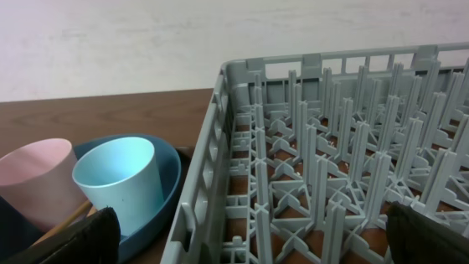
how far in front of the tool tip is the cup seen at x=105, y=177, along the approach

169 mm

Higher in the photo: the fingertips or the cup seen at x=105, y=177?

The cup seen at x=105, y=177

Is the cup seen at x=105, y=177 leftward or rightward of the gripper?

Left

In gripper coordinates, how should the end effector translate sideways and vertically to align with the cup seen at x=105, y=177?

153 mm to the left, 94 mm down

